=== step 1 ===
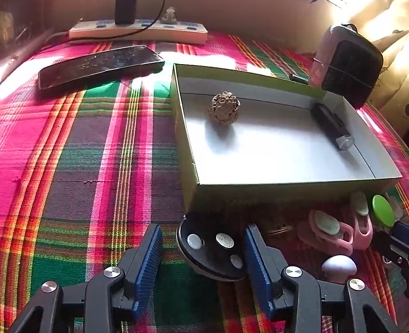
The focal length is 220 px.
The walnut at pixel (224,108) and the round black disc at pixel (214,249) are 11.8 cm apart.
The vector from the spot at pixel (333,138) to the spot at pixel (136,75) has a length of 24.8 cm.
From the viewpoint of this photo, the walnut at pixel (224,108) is 18.2 cm away.
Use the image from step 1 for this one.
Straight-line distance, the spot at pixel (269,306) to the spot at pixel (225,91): 21.1 cm.
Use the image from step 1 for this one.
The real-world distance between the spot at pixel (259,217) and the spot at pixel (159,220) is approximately 6.1 cm.
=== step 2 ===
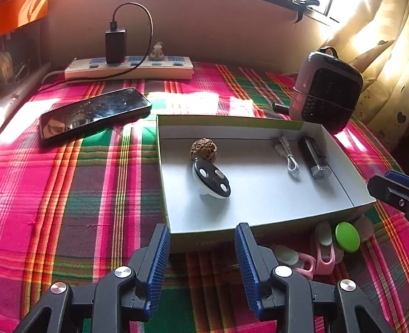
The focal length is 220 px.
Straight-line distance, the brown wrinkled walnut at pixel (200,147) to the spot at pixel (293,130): 15.3 cm.
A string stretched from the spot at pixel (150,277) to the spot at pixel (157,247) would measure 2.0 cm.
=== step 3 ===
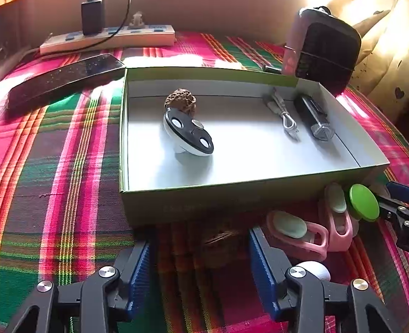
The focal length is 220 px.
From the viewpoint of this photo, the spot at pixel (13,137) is 15.4 cm away.
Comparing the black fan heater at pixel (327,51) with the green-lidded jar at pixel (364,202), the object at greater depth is the black fan heater.
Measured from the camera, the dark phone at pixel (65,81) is 20.9 cm away.
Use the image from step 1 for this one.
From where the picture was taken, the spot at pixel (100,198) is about 13.2 cm away.
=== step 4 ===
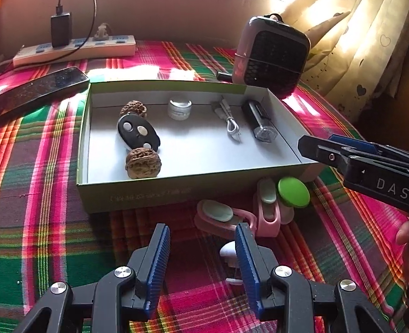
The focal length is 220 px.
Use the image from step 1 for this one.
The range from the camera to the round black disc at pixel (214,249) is 10.6 cm.
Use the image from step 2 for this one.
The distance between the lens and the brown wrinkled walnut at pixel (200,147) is 21.7 cm.
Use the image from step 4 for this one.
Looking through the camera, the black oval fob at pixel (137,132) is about 18.9 cm away.
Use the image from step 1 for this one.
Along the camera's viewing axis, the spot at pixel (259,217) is 12.7 cm out.
